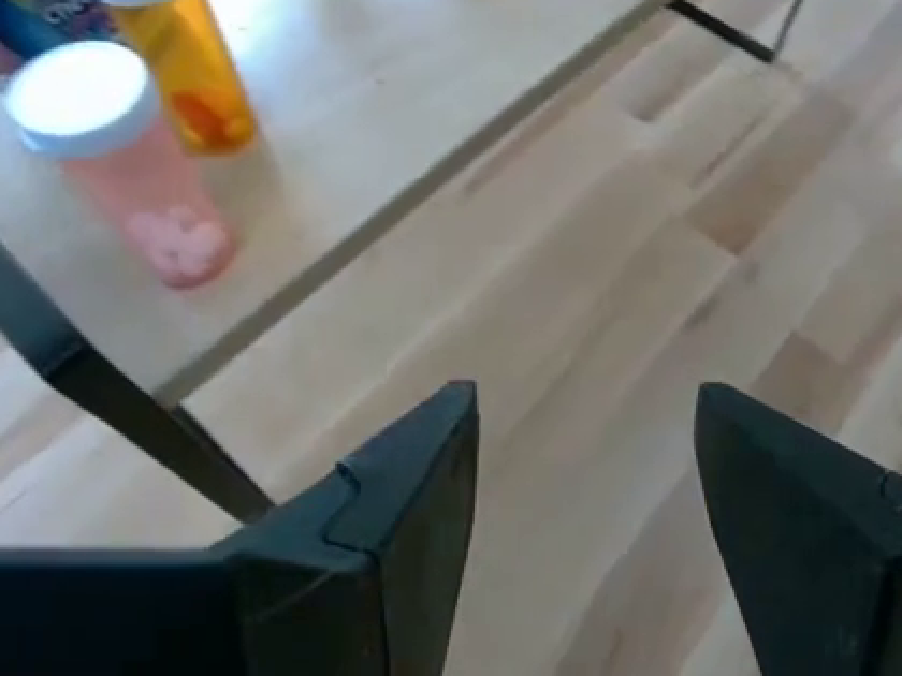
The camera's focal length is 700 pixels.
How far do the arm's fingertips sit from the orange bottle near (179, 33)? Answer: About 0.14 metres.
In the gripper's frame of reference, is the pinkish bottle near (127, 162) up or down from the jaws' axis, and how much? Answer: 0.03 metres up.
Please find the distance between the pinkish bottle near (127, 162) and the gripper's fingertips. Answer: About 0.11 metres.
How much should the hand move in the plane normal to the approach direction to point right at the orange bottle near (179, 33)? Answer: 0.10 metres left, 0.06 metres up.
